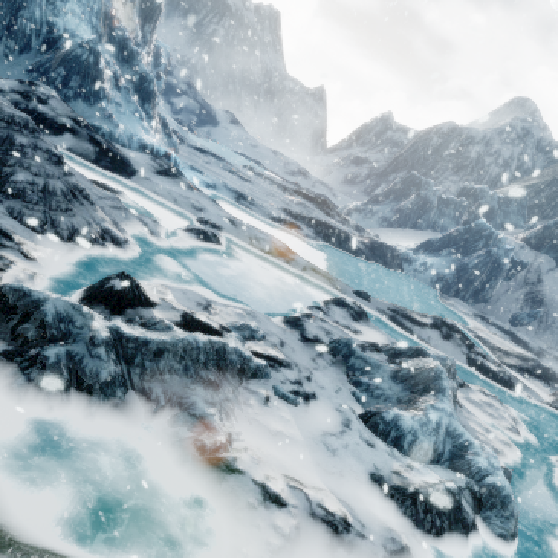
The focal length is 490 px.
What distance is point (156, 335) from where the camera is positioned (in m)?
6.43

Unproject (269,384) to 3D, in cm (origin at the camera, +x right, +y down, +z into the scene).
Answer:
(-16, 168, 753)

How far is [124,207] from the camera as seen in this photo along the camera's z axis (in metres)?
12.5

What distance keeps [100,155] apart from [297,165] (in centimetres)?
6101

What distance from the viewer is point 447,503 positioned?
21.8ft

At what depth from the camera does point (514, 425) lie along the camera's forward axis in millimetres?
12833

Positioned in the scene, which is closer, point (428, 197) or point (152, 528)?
point (152, 528)

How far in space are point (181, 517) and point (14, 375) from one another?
7.40 ft

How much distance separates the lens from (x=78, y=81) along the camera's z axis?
20561mm

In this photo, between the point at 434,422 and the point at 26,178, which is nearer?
the point at 434,422

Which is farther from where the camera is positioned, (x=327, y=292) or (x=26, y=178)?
(x=327, y=292)

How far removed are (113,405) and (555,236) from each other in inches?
1778

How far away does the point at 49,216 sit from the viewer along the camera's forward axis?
29.2 feet

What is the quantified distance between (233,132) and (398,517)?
72.7 m

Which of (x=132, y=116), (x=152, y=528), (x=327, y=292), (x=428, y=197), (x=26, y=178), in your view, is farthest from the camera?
(x=428, y=197)

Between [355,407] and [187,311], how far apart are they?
138 inches

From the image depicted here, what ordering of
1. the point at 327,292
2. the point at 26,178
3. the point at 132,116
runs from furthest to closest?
the point at 132,116, the point at 327,292, the point at 26,178

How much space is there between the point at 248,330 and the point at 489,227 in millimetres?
36852

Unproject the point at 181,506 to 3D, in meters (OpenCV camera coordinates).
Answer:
(-0.99, 2.31, 4.68)

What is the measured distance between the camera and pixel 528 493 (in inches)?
401

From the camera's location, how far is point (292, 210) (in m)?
31.4

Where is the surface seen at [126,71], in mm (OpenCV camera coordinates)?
(-7559, -10033, 24801)

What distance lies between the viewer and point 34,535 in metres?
3.52
